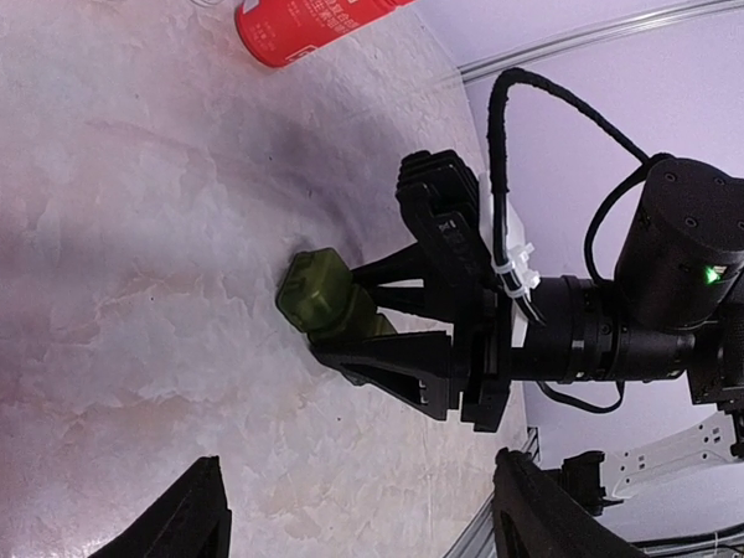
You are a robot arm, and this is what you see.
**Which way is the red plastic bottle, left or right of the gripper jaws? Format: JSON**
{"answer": "left"}

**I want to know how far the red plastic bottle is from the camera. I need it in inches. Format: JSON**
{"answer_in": 8.3}

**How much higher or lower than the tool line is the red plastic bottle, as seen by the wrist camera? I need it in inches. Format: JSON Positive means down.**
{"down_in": -4.8}

